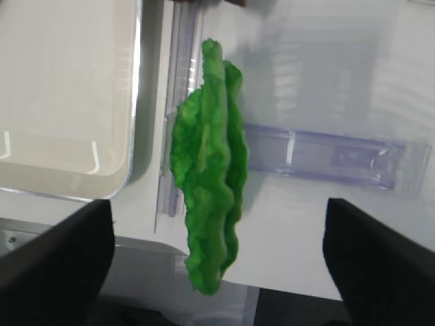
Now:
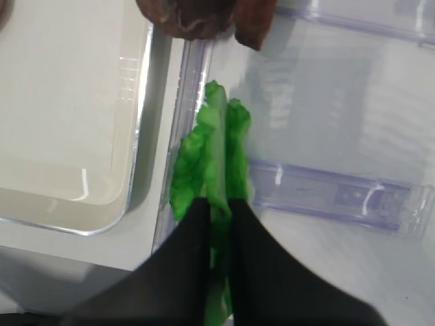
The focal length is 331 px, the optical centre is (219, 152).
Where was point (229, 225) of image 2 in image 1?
on the gripper
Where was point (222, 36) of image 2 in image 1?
[212, 1]
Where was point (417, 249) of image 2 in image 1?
[414, 206]
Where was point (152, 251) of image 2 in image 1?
[156, 219]
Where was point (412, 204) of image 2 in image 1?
[407, 161]
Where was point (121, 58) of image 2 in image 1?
[114, 28]
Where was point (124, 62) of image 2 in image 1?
[117, 32]
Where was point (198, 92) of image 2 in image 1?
[192, 60]
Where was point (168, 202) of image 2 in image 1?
[168, 170]
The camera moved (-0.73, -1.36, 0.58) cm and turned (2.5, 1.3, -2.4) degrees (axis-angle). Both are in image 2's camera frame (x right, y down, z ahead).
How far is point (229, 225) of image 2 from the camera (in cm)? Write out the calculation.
In image 1: it moves with the camera, so can't triangulate
Depth ≈ 10.5 cm
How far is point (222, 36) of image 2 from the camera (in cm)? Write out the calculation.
In image 1: (212, 1)
Lens distortion: small
Without the rotation = (212, 1) rotated by (-2.5, -1.3, 2.4) degrees = (211, 18)
Shift in y = 18 - 36 = -18 px
Pixels from centre = 18 - 152 = -134 px
Depth = (focal length * move down - pixels from centre * move ahead) / shift = (331 * (-1.36) - (-134) * 0.58) / (-18) = (-450.16 - (-77.72)) / (-18) = -372.44 / (-18) = 20.7 cm
